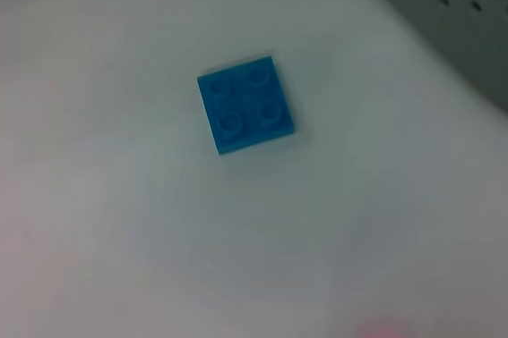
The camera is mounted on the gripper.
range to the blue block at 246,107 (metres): 0.214
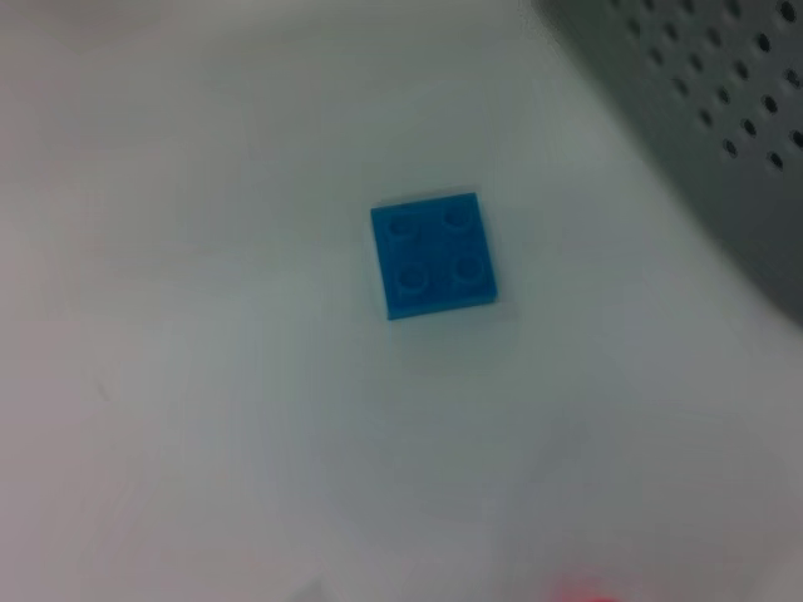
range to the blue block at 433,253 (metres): 0.216
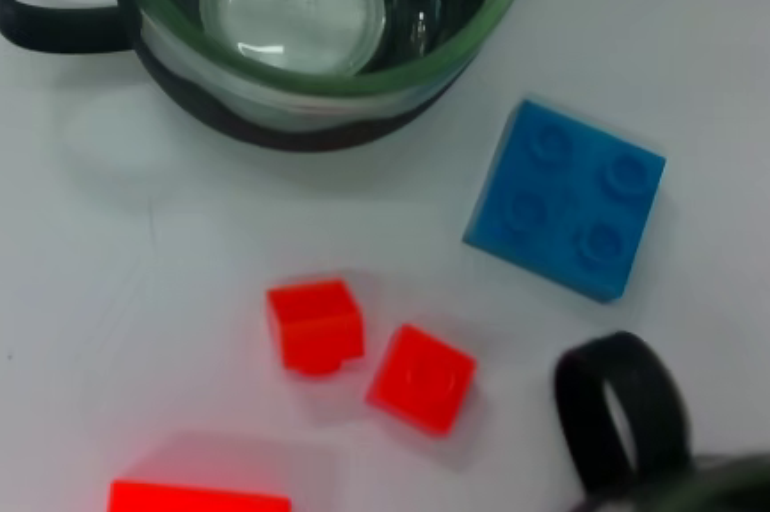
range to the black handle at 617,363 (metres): 0.198
